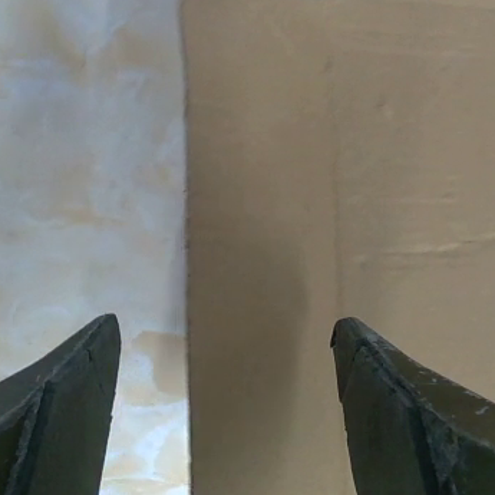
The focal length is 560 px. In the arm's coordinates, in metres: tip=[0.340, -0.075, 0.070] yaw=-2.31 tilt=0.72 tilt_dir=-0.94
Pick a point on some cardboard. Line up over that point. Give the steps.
Cardboard: at (434, 151)
Spot straight below the gripper: (212, 295)
Gap right in the image ≈ 0.084 m
Gap up in the image ≈ 0.048 m
Image right, in the arm's axes = (cos(yaw), sin(yaw)) = (cos(-2.31), sin(-2.31)) = (-0.674, -0.739)
Image up, in the arm's axes = (-sin(yaw), cos(yaw)) = (0.739, -0.674)
Move = gap right · image right + gap up · image up = 0.084 · (-0.674, -0.739) + 0.048 · (0.739, -0.674) = (-0.021, -0.094) m
New position = tip + move = (0.340, -0.075) + (-0.021, -0.094) = (0.319, -0.169) m
Distance to move = √((-0.021)² + (-0.094)²) = 0.096 m
Lined up before the move (within 0.02 m)? 0.096 ≥ 0.02, so no
